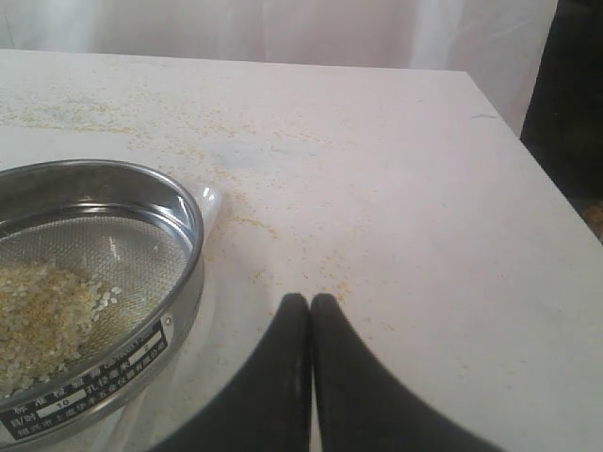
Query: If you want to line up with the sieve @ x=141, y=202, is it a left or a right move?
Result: For the sieve @ x=141, y=202, it's left.
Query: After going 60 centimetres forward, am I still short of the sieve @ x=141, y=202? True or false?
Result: false
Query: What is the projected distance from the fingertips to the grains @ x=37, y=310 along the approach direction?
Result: 15.8 centimetres more.
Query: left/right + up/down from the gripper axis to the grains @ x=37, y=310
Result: It's 16.7 centimetres left and 9.3 centimetres down.
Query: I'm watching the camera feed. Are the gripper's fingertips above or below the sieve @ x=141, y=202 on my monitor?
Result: The gripper's fingertips appear below the sieve @ x=141, y=202 in the image.
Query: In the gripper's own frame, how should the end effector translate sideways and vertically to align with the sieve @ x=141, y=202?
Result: The gripper should go 12.5 centimetres left and 5.3 centimetres down.
